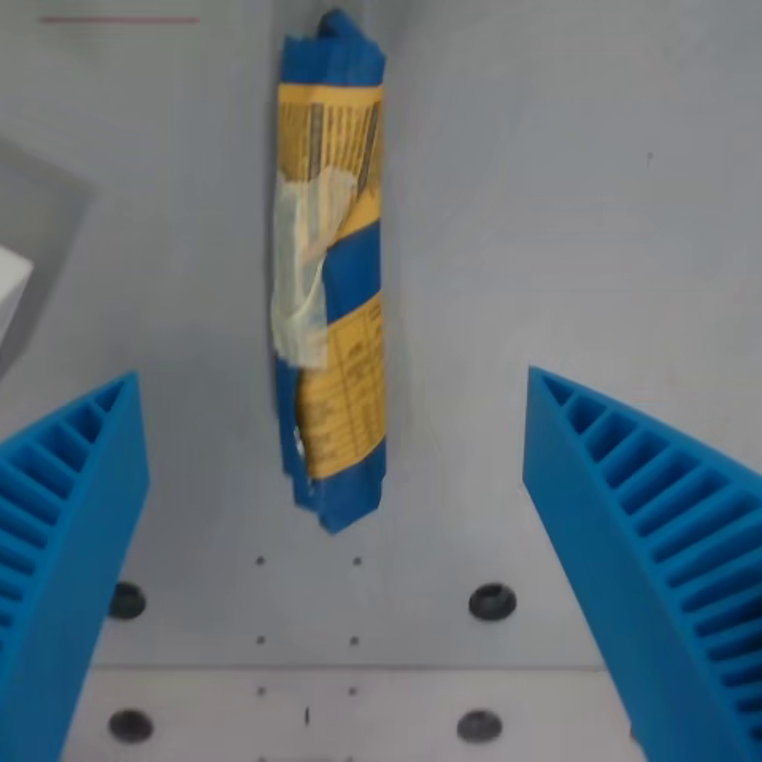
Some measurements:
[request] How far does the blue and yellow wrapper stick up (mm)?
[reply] Roughly 37 millimetres
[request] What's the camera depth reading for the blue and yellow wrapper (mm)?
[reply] Roughly 296 millimetres
